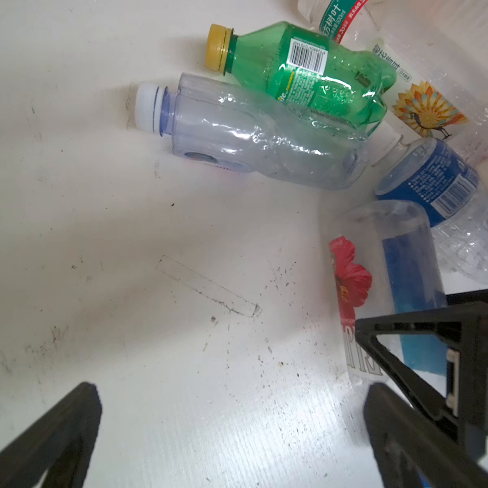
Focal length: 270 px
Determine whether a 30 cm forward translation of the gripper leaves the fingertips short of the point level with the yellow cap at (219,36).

No

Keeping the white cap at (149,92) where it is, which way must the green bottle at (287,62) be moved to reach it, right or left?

Left

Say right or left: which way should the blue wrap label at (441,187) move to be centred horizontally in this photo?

Left

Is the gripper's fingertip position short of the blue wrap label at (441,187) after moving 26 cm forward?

No

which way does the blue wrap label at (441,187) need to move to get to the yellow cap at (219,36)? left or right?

Left

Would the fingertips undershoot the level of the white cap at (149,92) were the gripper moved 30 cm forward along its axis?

No

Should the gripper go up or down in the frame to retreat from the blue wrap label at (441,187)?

Down

